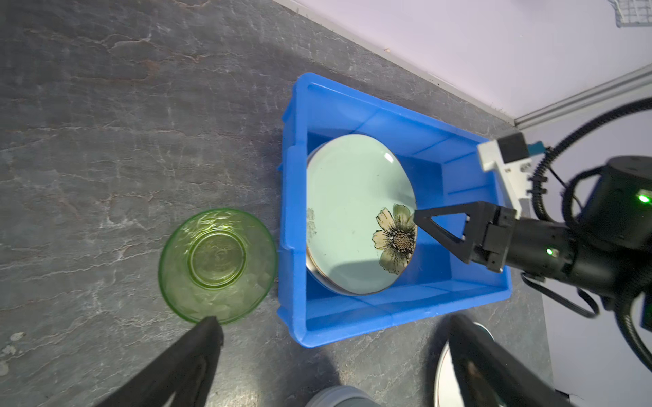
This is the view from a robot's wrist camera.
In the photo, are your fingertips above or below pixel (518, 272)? below
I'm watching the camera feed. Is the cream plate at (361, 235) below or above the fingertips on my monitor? above
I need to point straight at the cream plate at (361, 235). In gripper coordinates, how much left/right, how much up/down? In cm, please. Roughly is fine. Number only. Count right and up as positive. [5, -10]
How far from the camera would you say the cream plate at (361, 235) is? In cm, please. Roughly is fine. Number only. 32
